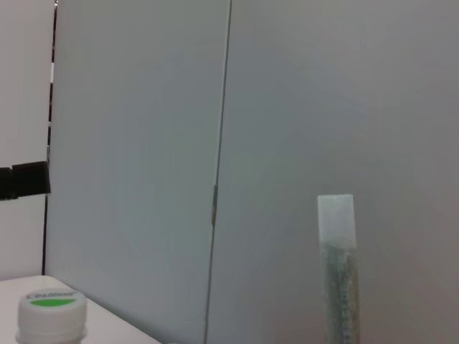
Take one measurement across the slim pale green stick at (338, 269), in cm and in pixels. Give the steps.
True size ~ 3.2 cm
Edge pixels: (323, 270), (356, 268)
Size in the image = sqrt((356 - 323)**2 + (270 - 268)**2) = 33 px
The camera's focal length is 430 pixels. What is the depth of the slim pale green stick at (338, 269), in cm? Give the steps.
Distance = focal length * true size / size in the image = 430 * 3.2 / 33 = 41.7 cm
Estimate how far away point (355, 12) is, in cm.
39.7
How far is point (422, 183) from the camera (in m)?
0.360
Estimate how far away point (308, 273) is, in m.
0.431
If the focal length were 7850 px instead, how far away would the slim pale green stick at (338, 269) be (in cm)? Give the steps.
Distance = focal length * true size / size in the image = 7850 * 3.2 / 33 = 761.2 cm
